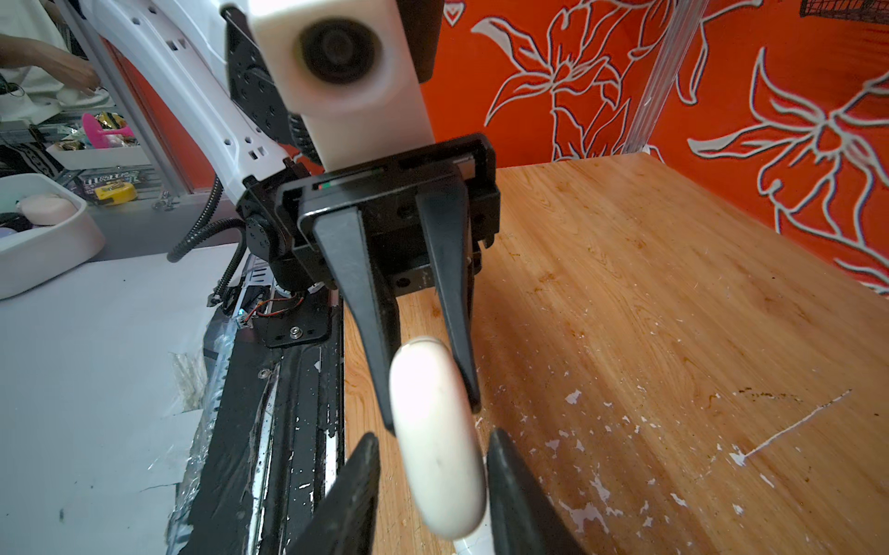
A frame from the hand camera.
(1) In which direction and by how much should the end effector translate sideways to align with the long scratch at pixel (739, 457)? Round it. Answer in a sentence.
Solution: With respect to the gripper tips, the lateral displacement of the long scratch at pixel (739, 457) is 28 centimeters right.
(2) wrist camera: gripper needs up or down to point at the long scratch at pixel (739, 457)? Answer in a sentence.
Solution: As shown by the wrist cam, the gripper reaches the long scratch at pixel (739, 457) in aim by moving down.
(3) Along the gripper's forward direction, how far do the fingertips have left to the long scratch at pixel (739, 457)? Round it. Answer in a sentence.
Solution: The approach depth from the fingertips to the long scratch at pixel (739, 457) is about 11 centimeters.
